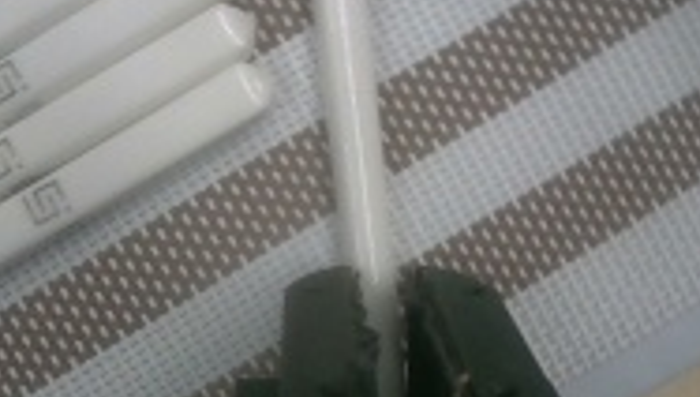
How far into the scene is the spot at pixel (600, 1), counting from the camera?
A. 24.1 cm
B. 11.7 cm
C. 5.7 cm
B.
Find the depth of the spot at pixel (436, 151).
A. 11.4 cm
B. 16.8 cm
A.
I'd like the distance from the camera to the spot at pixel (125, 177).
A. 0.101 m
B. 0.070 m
A.
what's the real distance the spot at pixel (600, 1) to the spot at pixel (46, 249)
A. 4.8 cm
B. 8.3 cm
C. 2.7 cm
B.
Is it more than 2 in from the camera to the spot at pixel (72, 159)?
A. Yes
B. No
A.
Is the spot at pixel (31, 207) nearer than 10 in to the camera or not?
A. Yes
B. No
A.
